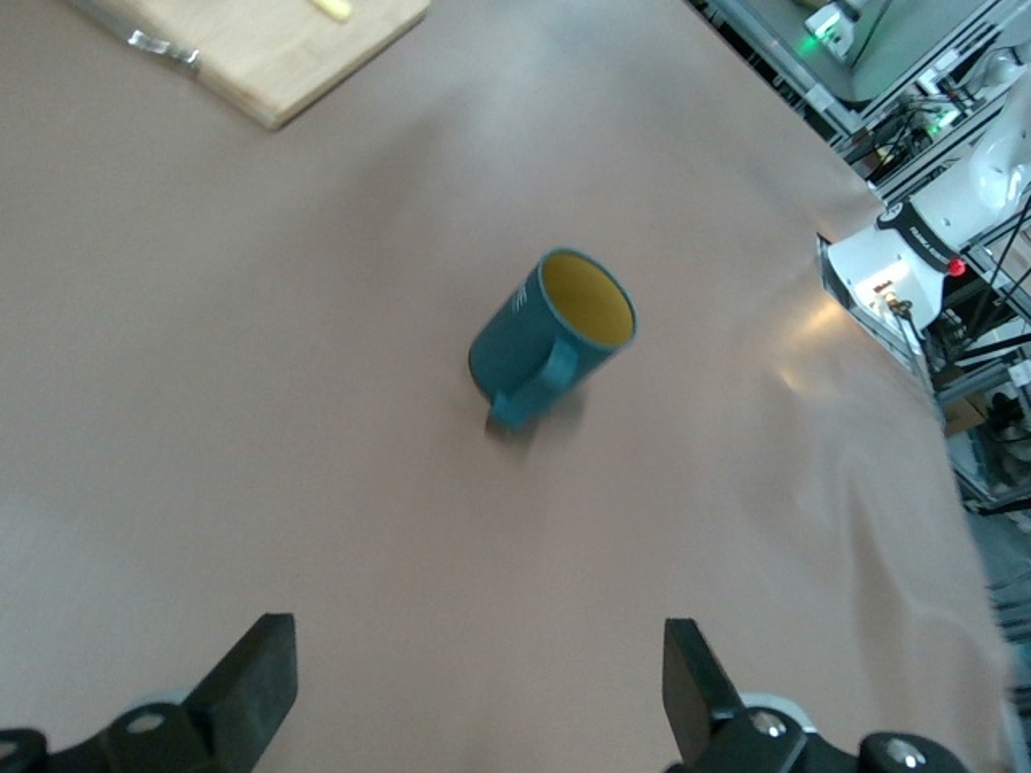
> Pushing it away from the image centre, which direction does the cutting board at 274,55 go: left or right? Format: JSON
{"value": "left"}
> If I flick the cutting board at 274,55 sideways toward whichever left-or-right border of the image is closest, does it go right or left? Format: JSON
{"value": "left"}
